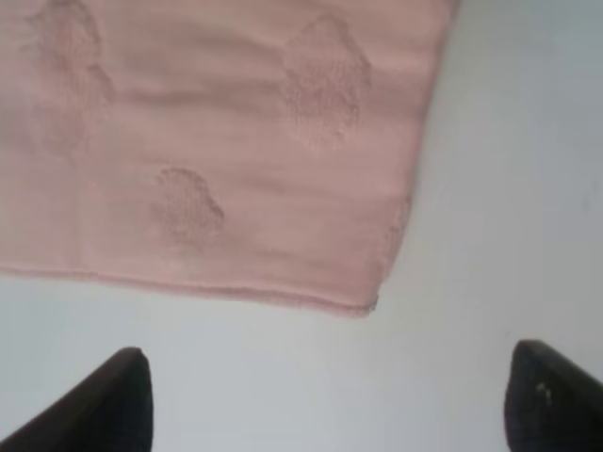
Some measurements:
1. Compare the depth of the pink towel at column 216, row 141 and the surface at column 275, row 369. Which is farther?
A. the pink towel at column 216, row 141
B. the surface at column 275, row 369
B
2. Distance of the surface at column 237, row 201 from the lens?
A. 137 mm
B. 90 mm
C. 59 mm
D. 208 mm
D
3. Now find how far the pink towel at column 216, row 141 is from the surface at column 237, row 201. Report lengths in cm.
2.3 cm
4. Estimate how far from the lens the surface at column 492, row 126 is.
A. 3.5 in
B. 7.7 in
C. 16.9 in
B
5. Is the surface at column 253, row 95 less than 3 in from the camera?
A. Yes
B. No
B
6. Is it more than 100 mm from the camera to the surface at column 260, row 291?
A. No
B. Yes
B
